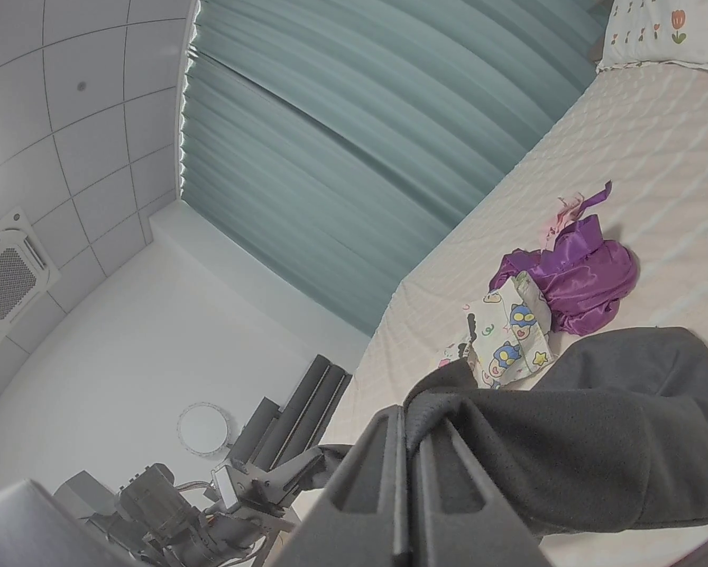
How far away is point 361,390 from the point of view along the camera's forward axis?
1.075 meters

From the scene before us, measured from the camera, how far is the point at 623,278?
9.65 inches

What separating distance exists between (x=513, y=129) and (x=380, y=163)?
0.833 metres

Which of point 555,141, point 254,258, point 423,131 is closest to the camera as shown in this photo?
point 555,141

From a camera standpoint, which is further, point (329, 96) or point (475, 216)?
point (329, 96)

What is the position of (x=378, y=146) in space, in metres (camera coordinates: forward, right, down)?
(1.579, 0.133, -0.848)

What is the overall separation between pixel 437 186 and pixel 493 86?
0.673 meters

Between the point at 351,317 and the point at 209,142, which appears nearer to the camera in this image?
the point at 209,142

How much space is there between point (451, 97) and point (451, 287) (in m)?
1.066

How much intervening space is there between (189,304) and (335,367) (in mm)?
1715

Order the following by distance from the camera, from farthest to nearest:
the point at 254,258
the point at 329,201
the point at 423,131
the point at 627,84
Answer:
the point at 254,258 → the point at 329,201 → the point at 423,131 → the point at 627,84

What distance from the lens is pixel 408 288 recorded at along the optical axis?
1460 millimetres

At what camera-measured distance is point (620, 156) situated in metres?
0.359

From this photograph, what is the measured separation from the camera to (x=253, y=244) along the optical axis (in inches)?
111.95

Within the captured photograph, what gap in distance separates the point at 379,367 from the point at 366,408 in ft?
0.641

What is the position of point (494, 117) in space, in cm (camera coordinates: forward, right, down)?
(117.0, 71.7, -88.0)

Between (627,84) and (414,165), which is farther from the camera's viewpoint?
(414,165)

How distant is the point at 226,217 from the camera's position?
2.773m

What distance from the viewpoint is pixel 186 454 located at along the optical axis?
2.147 meters

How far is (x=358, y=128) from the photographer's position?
1.555 m

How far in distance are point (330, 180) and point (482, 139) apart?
1.081m

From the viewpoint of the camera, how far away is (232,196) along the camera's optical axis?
8.228 feet

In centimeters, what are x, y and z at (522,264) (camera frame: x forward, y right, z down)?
(49.7, 34.6, -3.6)
